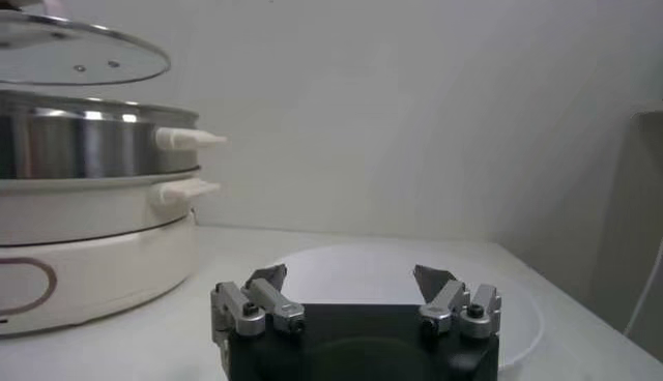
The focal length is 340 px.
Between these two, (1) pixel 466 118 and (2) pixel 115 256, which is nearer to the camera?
(2) pixel 115 256

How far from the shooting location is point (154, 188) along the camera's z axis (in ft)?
1.18

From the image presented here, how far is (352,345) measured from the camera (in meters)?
0.14

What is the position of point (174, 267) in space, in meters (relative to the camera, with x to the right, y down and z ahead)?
(-0.193, 0.091, 0.405)

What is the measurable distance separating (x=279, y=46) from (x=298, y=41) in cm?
4.1

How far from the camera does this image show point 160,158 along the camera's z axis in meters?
0.36

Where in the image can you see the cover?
(84, 56)

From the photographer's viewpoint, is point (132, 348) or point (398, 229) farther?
point (398, 229)

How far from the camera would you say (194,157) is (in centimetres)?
43.3

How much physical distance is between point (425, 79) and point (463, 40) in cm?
10.0

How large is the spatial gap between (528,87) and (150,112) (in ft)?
2.17

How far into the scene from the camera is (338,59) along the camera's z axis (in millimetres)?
674

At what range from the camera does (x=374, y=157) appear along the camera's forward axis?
701mm

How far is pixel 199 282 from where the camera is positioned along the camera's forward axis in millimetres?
448

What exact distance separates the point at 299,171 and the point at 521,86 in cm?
47.3

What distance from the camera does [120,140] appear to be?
1.068 feet

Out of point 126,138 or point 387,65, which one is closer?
point 126,138

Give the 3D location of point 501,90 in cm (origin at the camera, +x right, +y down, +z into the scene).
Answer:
(32.9, -20.0, 66.5)
